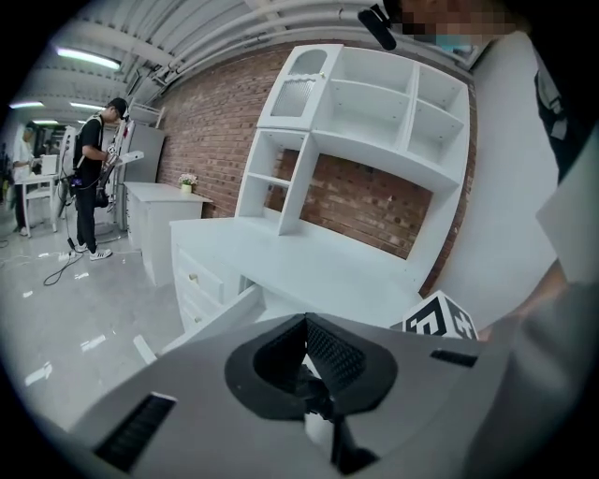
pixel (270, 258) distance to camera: 42 cm
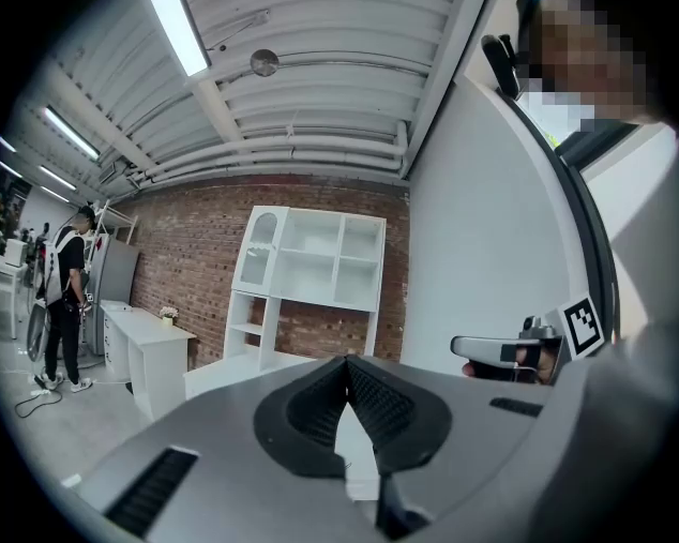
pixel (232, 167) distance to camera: 141 cm
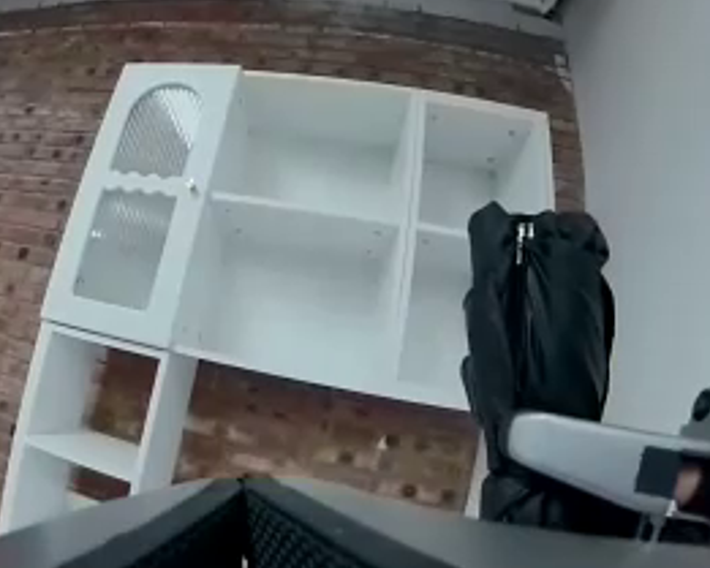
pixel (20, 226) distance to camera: 99 cm
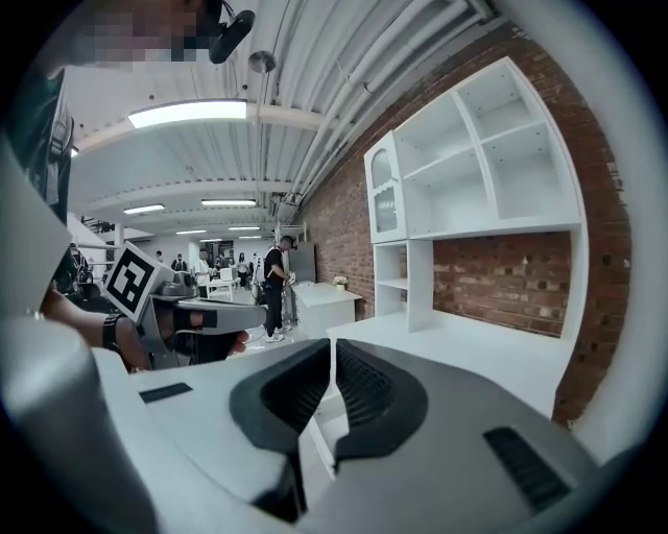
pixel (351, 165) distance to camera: 170 cm
